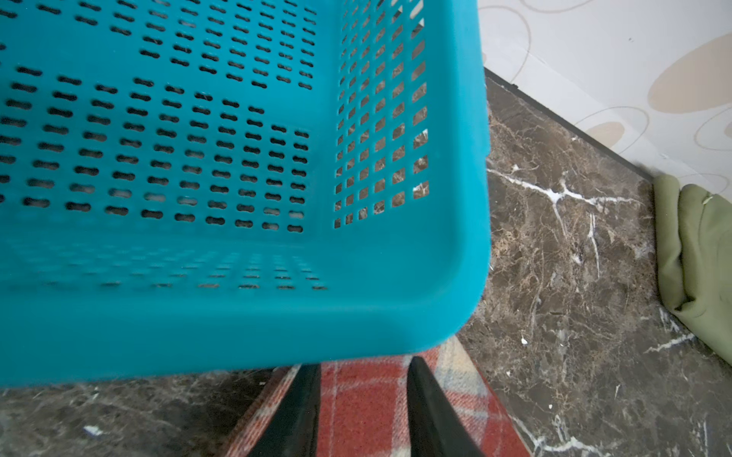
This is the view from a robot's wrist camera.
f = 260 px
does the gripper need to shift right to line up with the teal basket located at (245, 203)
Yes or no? No
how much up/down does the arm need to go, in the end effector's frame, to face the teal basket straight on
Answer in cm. 3.0 centimeters up.
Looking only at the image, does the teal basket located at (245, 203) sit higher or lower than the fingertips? The teal basket located at (245, 203) is higher in the image.
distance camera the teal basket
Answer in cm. I'd say 15.6 centimeters.
